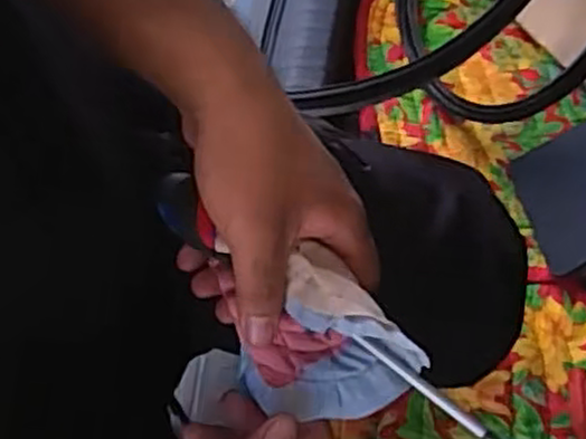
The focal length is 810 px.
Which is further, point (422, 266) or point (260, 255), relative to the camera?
point (422, 266)

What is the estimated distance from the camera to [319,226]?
15.33 inches

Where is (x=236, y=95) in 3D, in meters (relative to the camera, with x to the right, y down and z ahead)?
(-0.026, -0.058, 0.375)

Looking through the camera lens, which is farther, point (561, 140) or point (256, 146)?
point (561, 140)

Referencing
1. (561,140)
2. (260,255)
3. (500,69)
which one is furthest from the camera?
(500,69)

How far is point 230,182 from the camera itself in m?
0.372

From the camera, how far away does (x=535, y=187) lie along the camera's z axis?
1.020m

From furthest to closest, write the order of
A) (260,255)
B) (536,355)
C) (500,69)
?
(500,69) → (536,355) → (260,255)

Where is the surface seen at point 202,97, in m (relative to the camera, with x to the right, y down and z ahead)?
(-0.042, -0.057, 0.376)

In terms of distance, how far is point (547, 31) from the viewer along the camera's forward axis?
3.730 ft

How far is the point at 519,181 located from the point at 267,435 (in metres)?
0.741

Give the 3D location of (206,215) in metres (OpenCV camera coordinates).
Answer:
(-0.041, -0.002, 0.381)

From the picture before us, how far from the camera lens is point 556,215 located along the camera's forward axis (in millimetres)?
999

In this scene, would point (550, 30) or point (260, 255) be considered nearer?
point (260, 255)

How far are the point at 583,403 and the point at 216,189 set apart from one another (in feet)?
2.080

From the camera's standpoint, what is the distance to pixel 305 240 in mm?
393

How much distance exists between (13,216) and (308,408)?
21.0cm

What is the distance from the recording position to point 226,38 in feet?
1.227

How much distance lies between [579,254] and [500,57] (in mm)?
313

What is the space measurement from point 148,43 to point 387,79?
57.4cm

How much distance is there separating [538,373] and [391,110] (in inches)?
14.69

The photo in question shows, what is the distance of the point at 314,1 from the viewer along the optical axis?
104.4cm

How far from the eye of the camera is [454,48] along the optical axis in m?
0.945
